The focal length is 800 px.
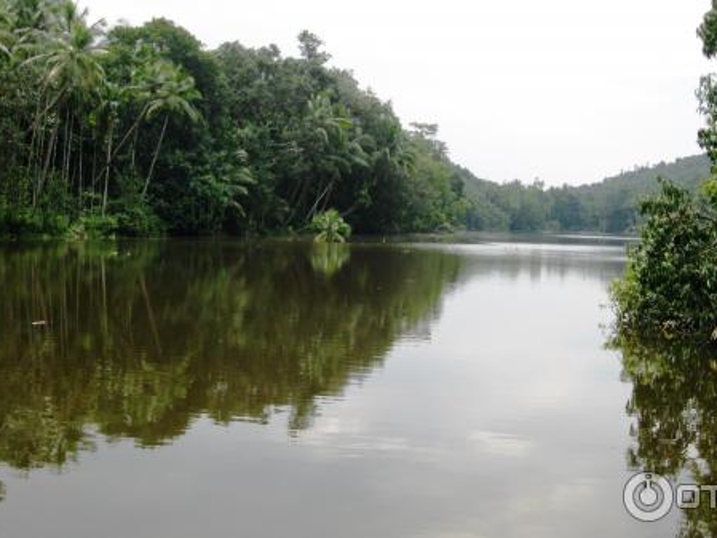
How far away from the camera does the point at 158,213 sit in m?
48.9

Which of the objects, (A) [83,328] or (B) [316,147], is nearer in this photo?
(A) [83,328]

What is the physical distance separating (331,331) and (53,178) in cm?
3189

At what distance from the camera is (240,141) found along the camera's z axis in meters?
52.7

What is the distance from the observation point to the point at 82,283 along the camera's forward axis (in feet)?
60.9

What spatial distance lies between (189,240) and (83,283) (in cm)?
2614

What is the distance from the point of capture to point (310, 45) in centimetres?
6672

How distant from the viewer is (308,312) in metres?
15.4

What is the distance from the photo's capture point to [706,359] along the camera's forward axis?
1178cm

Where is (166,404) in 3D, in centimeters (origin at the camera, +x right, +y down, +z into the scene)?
(-189, 134, 798)

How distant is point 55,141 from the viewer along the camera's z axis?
140ft

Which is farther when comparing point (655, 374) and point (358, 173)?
point (358, 173)

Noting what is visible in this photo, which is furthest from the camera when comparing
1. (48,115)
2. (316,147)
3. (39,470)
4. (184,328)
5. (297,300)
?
(316,147)

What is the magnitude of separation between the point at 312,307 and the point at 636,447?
971cm

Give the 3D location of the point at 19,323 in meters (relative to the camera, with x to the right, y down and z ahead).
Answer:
(-5.19, 0.83, 12.42)

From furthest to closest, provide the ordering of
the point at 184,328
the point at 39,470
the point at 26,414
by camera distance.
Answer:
the point at 184,328
the point at 26,414
the point at 39,470

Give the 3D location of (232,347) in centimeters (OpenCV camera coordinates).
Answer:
(-177, 110, 1126)

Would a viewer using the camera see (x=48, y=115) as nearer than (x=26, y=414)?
No

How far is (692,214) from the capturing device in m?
12.8

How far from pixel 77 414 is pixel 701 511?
535 cm

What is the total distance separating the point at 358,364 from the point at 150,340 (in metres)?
3.10

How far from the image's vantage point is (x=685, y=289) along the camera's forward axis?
1188 centimetres

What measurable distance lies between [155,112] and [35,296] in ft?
98.3
